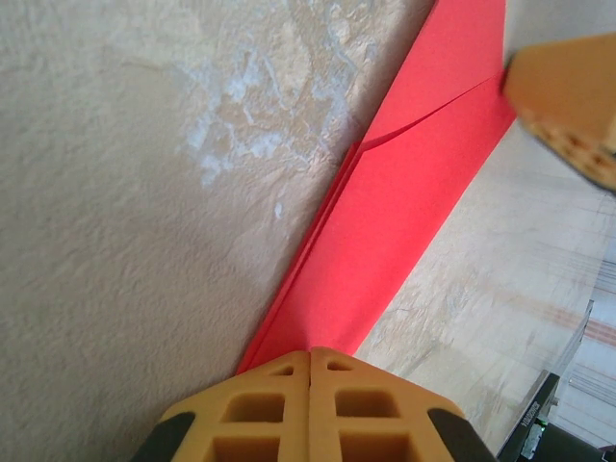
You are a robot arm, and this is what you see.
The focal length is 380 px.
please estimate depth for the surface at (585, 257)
approx. 40.1 centimeters
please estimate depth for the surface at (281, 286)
approx. 8.1 centimeters
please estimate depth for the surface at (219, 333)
approx. 7.3 centimeters
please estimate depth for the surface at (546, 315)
approx. 32.5 centimeters
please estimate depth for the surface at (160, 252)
approx. 6.0 centimeters
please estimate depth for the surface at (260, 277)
approx. 7.6 centimeters
